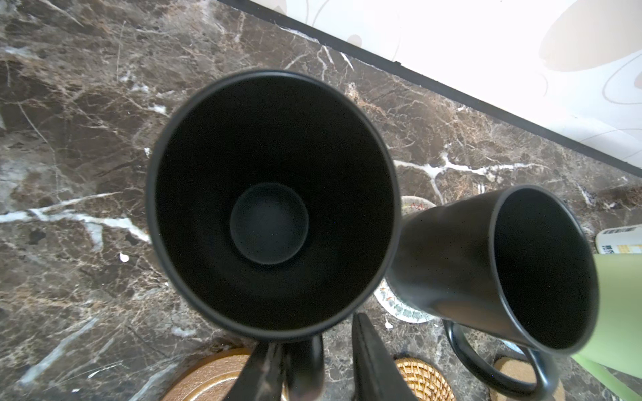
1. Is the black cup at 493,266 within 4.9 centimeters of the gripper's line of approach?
no
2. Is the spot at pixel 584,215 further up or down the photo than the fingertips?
The spot at pixel 584,215 is further up in the photo.
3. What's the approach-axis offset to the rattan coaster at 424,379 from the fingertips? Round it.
Still 4 centimeters.
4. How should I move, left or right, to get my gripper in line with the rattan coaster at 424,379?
Right, as far as I can tell.
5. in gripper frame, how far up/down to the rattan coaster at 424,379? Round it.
You'd move 12 centimeters down.
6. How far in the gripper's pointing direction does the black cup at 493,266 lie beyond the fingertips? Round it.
2 centimeters more.
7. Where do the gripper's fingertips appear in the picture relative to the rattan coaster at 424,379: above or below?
In the picture, the gripper's fingertips are above the rattan coaster at 424,379.
